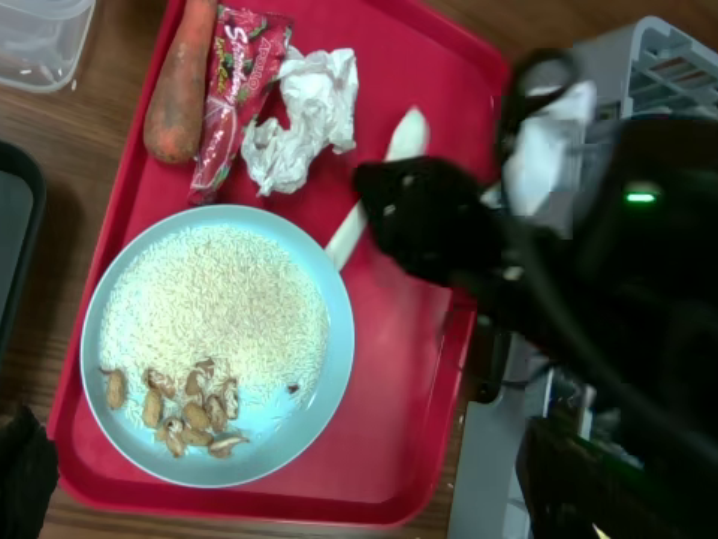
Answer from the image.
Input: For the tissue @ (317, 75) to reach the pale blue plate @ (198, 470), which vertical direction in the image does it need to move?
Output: down
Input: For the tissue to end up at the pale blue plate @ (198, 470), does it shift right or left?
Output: left
